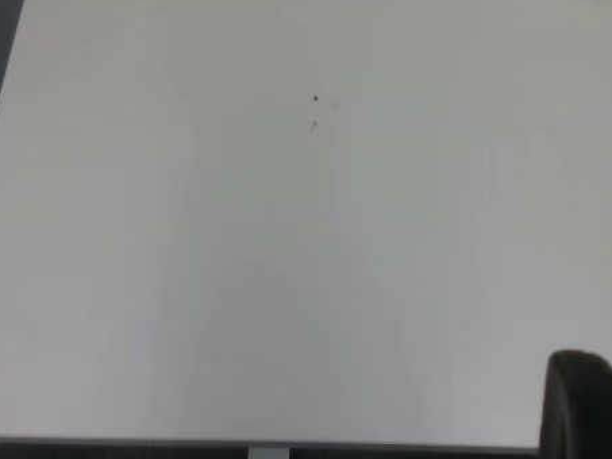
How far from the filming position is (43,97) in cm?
57.3

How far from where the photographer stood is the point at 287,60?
576 mm

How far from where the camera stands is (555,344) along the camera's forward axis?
47.4cm

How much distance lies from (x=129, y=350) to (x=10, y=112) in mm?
194

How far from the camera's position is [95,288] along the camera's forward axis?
0.507 metres

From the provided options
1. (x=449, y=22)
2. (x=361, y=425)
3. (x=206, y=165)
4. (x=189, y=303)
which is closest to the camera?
(x=361, y=425)

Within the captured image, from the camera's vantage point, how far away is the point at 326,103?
0.558 m

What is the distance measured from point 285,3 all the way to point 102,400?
0.999 feet

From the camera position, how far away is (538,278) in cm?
49.3

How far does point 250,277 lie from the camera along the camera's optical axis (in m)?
0.504

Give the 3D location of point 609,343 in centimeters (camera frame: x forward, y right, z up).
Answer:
(47.2, 17.5, -6.6)

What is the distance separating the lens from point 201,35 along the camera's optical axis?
59.0 centimetres

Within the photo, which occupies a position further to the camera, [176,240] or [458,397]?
[176,240]

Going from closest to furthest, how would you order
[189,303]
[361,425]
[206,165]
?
[361,425], [189,303], [206,165]

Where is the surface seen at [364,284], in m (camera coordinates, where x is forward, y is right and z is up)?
(0.497, 0.035, -0.033)

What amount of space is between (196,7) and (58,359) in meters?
0.269

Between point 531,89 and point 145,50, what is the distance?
0.268 metres

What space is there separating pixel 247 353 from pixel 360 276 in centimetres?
8.1

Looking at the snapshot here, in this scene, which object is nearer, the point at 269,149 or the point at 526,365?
the point at 526,365

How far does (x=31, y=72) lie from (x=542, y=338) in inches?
15.07

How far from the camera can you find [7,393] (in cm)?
48.2

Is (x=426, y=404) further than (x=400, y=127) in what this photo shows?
No

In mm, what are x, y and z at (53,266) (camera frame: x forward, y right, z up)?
(515, -153, -23)
